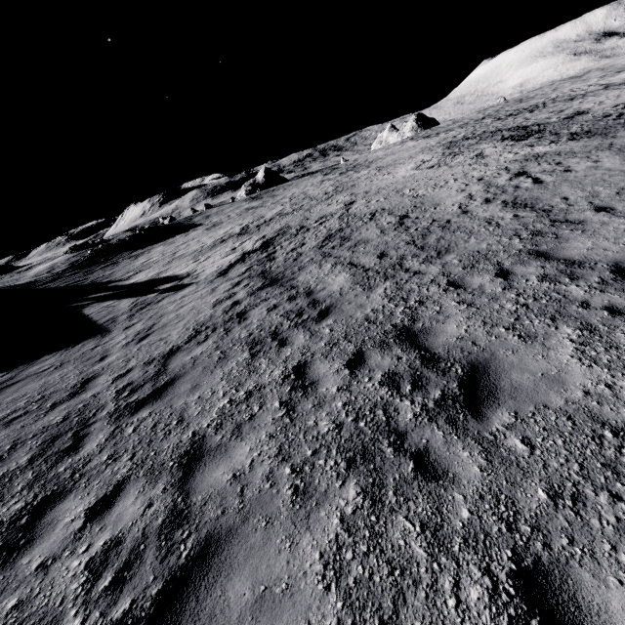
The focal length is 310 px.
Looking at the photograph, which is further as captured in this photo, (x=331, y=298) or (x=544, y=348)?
(x=331, y=298)

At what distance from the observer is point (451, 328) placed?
5719 mm

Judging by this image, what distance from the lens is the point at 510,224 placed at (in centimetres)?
938

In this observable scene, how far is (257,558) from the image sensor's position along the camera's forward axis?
9.88ft

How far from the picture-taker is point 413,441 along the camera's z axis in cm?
376

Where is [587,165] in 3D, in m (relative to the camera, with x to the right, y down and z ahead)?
(10.58, -5.65, 12.02)

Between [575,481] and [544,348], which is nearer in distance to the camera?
[575,481]

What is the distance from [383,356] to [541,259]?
4628 millimetres

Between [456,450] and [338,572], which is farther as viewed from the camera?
[456,450]

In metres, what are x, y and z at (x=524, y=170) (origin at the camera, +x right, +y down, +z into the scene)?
(9.77, -6.53, 14.37)

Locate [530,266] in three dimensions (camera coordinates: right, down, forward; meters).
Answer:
(4.81, -1.02, 6.88)

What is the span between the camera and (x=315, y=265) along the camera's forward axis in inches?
463

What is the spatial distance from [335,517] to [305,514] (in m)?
0.33

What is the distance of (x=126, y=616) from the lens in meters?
2.85

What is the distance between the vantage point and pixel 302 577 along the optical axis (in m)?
2.77

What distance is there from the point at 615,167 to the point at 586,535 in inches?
533

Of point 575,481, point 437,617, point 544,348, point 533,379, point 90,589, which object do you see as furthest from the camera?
point 544,348

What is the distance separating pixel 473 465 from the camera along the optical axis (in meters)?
3.31

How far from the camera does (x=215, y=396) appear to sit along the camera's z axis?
5.70 meters

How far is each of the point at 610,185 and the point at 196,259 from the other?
20399mm

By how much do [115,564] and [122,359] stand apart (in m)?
6.24

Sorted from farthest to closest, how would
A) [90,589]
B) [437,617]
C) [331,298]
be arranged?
[331,298], [90,589], [437,617]

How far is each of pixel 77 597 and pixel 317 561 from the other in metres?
2.47
